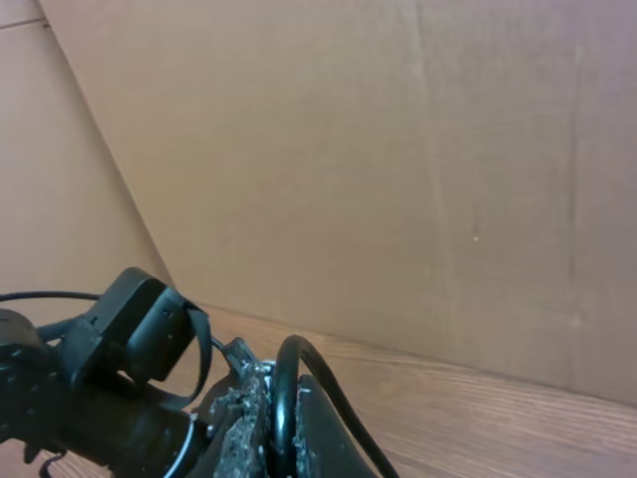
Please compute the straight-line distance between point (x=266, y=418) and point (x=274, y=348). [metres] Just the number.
0.749
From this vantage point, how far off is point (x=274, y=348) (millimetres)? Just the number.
795
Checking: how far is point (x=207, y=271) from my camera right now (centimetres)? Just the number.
90.9
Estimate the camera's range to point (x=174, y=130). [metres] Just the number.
0.711
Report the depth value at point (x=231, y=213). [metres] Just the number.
0.749
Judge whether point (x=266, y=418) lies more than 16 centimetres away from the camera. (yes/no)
No
